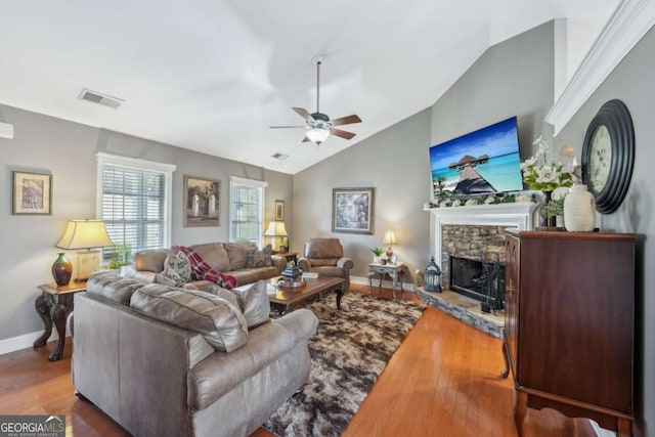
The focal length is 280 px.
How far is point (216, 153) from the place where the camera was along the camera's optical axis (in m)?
5.05

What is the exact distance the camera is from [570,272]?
157 cm

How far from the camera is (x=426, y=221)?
17.6ft

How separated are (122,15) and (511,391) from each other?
14.5ft

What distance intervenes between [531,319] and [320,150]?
5079 mm

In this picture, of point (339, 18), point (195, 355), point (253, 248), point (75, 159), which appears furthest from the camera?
point (253, 248)

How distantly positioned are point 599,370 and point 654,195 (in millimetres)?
963

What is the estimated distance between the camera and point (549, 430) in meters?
1.94

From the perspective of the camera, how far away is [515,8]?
10.3 feet

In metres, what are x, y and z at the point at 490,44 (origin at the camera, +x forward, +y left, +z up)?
(3.92, -2.31, 2.46)

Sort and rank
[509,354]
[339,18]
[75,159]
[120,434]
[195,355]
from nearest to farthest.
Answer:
[195,355] → [120,434] → [509,354] → [339,18] → [75,159]

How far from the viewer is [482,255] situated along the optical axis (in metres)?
4.16

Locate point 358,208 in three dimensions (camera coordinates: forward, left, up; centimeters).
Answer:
(610, -69, 22)

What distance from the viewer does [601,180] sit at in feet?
6.25

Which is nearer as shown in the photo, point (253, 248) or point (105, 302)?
point (105, 302)

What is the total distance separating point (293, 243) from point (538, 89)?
547 centimetres

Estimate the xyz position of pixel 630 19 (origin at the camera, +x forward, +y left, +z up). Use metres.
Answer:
(1.41, -1.54, 1.00)

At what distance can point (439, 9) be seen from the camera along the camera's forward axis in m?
2.89

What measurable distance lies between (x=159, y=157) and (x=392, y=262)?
4.45 m

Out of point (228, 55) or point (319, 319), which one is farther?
point (319, 319)

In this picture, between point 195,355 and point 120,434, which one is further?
point 120,434

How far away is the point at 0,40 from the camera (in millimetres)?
2189

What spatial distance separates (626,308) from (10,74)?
489 cm
